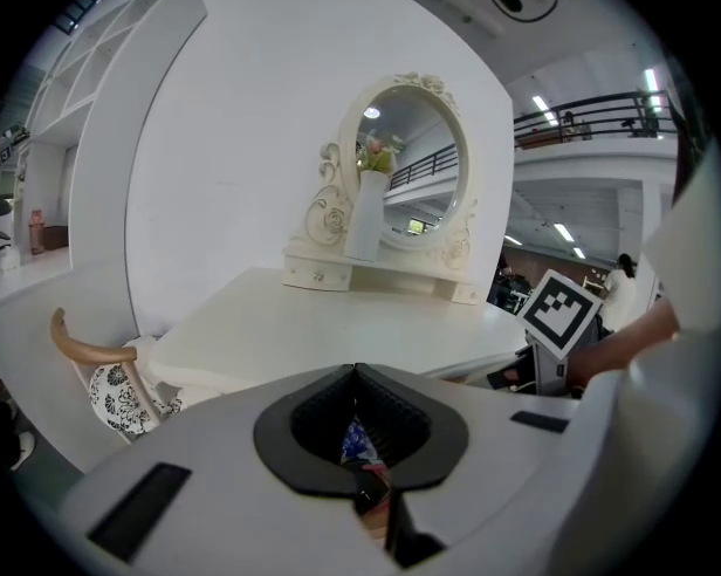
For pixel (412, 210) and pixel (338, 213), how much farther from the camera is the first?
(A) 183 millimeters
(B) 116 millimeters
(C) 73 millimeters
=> B
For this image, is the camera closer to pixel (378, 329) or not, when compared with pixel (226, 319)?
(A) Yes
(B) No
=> B
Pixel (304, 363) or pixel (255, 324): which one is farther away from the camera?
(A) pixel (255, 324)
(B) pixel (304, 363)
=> A
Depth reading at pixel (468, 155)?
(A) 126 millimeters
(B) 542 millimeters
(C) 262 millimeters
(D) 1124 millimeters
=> B
